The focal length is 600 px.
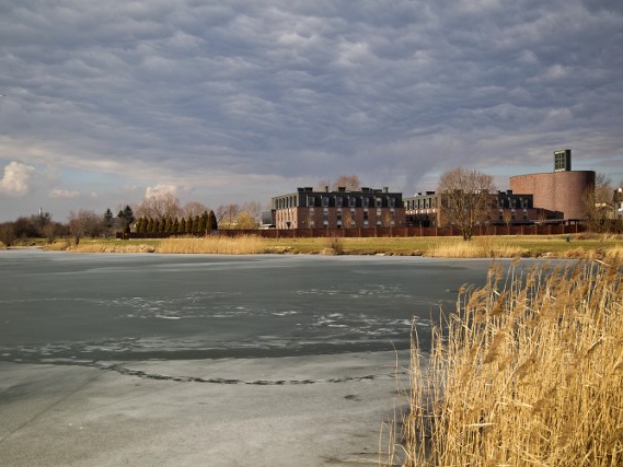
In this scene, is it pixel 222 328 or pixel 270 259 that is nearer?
pixel 222 328

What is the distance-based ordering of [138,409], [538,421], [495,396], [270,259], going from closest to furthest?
[538,421], [495,396], [138,409], [270,259]

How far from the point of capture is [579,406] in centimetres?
521

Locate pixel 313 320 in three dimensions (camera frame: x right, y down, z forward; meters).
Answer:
(0.04, 1.72, 11.82)

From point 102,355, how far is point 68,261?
29654 millimetres

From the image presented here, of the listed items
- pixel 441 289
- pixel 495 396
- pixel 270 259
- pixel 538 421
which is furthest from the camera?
pixel 270 259

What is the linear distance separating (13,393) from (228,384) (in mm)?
2338

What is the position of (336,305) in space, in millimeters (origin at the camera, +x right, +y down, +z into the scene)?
(593, 1700, 14122)

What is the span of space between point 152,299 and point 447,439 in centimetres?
1233

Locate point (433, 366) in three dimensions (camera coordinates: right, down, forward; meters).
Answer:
(1.40, 1.53, 6.87)

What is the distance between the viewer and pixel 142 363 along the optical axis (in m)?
8.11

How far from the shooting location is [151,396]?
650cm

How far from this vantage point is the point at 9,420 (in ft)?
18.9

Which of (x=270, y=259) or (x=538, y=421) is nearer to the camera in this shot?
(x=538, y=421)

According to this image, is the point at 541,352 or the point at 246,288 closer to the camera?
the point at 541,352

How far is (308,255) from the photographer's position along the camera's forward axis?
41455 mm

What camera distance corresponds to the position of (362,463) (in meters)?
4.69

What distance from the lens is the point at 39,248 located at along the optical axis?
66692 mm

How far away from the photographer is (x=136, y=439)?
17.1 feet

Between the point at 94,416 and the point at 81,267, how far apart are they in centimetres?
2605

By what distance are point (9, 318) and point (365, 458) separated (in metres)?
10.1

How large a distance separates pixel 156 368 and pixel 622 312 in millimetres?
5686

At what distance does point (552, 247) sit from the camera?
40855mm
